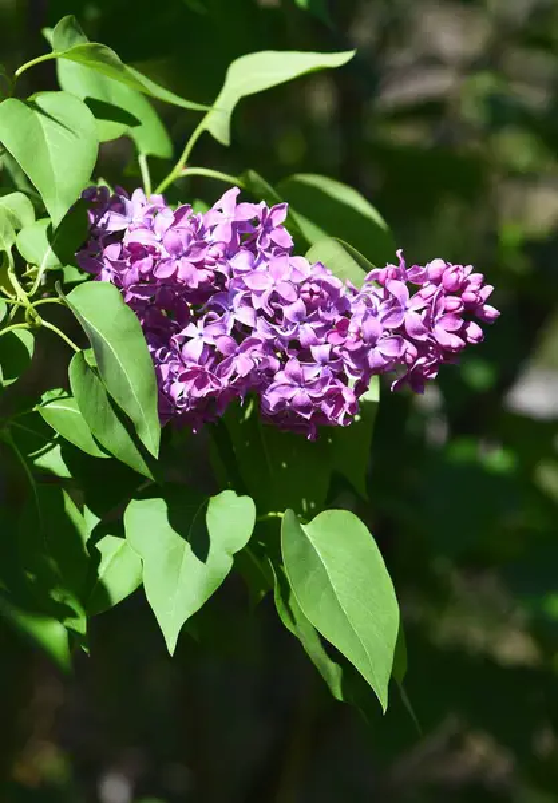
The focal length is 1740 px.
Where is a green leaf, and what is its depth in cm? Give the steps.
Position in the image: (345, 590)
Edge pixels: (289, 510), (386, 705)
Apparent size = sqrt((386 - 289)^2 + (705 - 510)^2) = 218 px
Real size: about 7.2 cm
Depth = focal length * real size / apparent size = 1740 * 7.2 / 218 = 57.5 cm
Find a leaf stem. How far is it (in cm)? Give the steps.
Position in the image: (181, 159)
Edge pixels: (158, 193), (204, 118)
Apparent size = sqrt((204 - 158)^2 + (193 - 118)^2) = 88 px
Real size: about 3.4 cm
Depth = focal length * real size / apparent size = 1740 * 3.4 / 88 = 67.2 cm
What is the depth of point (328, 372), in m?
0.588
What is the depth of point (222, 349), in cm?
57.9
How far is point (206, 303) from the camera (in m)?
0.593
